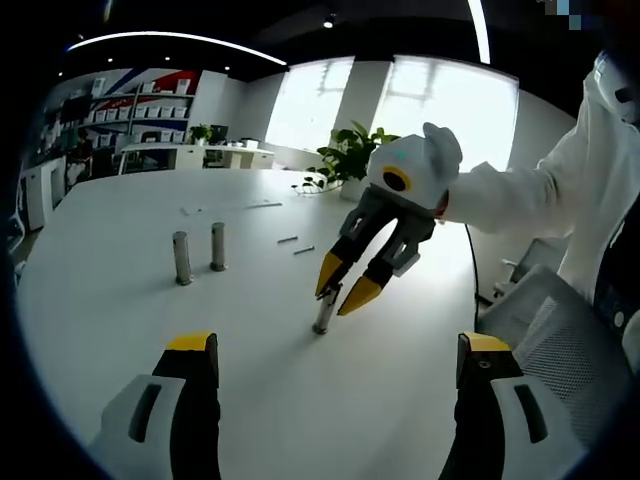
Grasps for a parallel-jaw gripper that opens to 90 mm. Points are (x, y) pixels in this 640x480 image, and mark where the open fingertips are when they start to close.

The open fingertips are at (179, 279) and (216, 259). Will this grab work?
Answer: No

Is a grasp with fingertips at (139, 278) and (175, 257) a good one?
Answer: No

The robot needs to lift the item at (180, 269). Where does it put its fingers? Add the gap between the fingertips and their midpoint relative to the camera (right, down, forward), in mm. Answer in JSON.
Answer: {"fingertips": [[173, 270], [189, 246]], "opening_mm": 58, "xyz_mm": [-184, 15, 211]}

